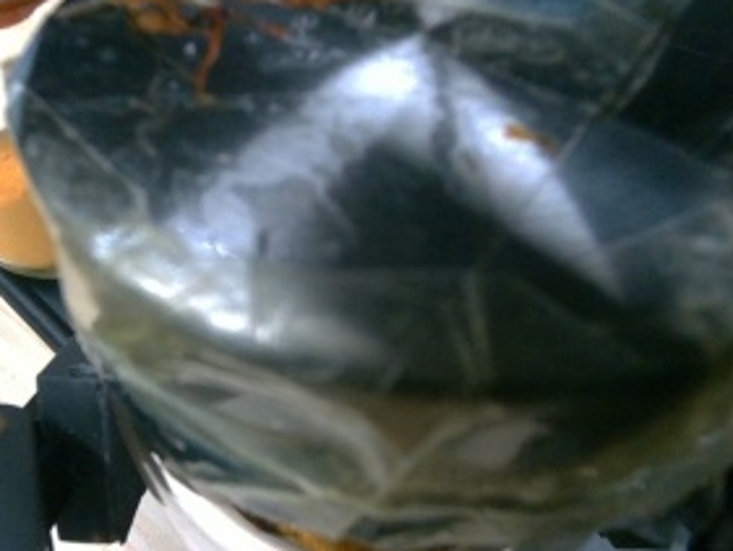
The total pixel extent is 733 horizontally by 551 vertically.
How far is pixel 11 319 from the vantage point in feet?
0.680

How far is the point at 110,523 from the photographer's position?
72 millimetres

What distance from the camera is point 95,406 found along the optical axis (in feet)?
0.236

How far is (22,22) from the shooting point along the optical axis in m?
0.102

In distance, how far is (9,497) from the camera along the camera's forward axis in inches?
2.16

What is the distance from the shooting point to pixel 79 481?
71 mm
